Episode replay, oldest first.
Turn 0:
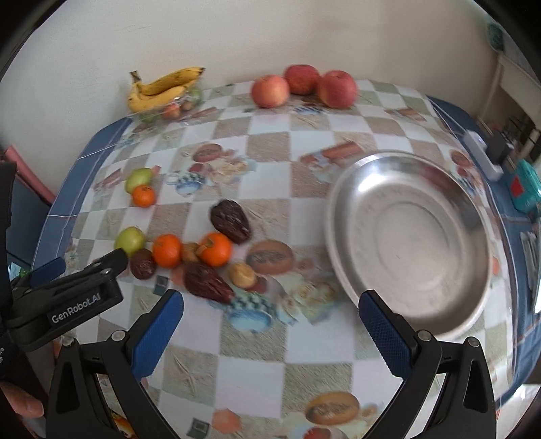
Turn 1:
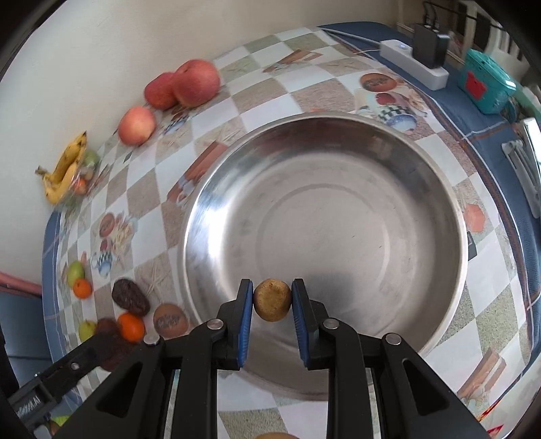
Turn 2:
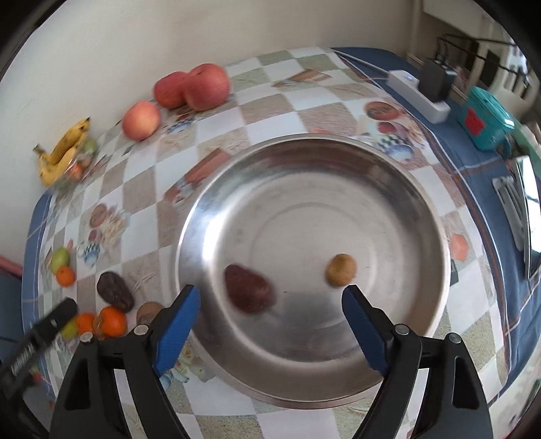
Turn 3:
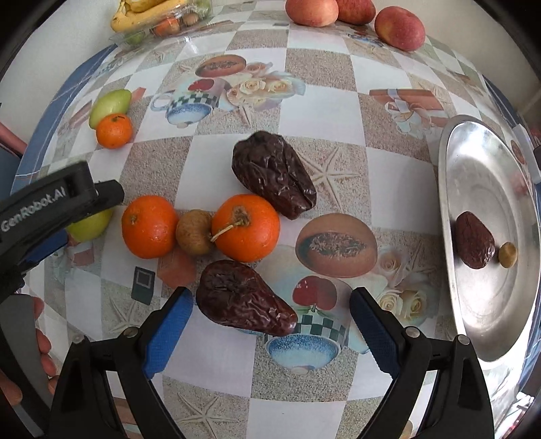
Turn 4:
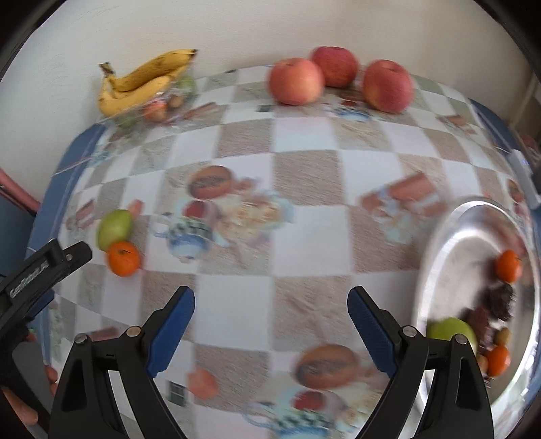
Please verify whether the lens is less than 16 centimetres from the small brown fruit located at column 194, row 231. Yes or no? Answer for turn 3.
Yes.
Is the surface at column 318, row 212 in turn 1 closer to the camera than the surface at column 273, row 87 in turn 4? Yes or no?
Yes.
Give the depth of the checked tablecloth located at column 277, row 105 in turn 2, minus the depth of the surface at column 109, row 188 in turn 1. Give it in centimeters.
-4.3 centimetres.
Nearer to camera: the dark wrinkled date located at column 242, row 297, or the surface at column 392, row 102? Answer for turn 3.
The dark wrinkled date located at column 242, row 297.
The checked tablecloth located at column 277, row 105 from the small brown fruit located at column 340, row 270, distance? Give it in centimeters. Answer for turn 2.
21.8 centimetres.
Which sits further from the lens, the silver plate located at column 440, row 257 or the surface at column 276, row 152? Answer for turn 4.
The surface at column 276, row 152.
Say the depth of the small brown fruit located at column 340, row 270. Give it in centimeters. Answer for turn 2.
14.4 centimetres.
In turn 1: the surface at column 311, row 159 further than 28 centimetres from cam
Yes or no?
No.
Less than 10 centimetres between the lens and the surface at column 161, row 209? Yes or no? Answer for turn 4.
No.
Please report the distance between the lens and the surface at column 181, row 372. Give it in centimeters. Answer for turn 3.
10.9 centimetres.
